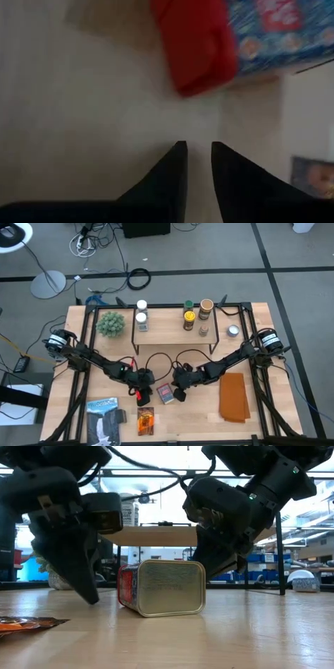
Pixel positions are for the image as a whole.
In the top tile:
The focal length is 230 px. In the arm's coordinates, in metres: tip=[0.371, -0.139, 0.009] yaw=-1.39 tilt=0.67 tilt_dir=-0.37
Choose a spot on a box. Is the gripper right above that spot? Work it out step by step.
Box: pixel (255, 31)
Going straight down, the gripper lands at: (193, 151)
Error right in the image: about 0.002 m
Error up in the image: about 0.041 m
Image right, in the arm's axes = (cos(yaw), sin(yaw)) = (cos(-1.39), sin(-1.39)) = (0.180, -0.984)
Image up, in the arm's axes = (-sin(yaw), cos(yaw)) = (0.984, 0.180)
Move = error right * image right + error up * image up = 0.002 * (0.180, -0.984) + 0.041 * (0.984, 0.180) = (0.041, 0.005) m
New position = tip + move = (0.371, -0.139) + (0.041, 0.005) = (0.412, -0.134) m
Length of the move = sqrt(0.041^2 + 0.005^2) = 0.041 m
Lined up (within 0.02 m)? 0.041 >= 0.02, so no
